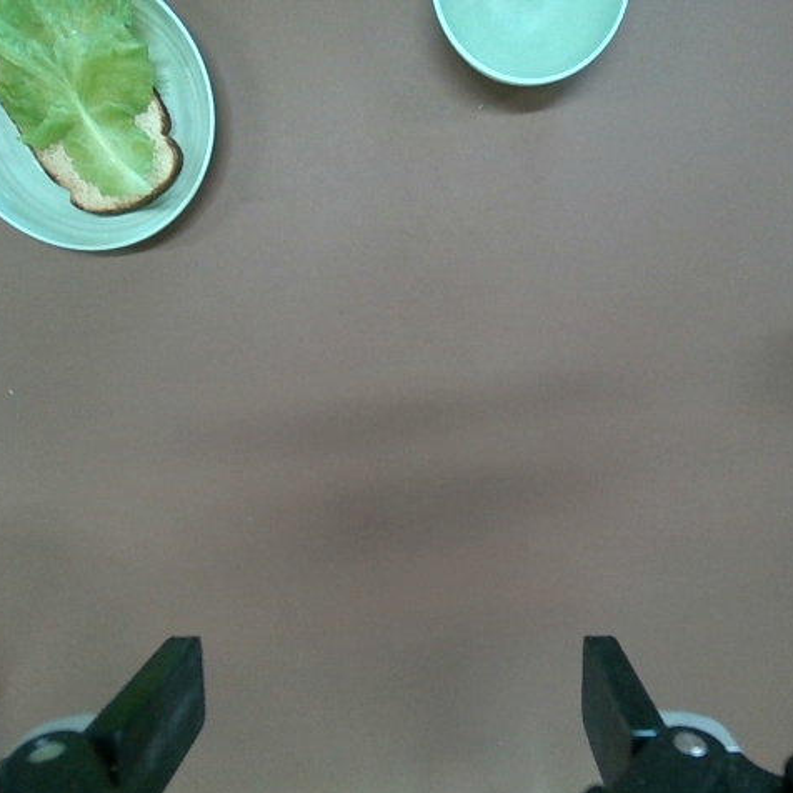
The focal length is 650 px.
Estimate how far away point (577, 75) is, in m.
0.490
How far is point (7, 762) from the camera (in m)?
0.103
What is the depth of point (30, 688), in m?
0.601
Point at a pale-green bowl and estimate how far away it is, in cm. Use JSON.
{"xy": [523, 42], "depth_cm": 47.4}
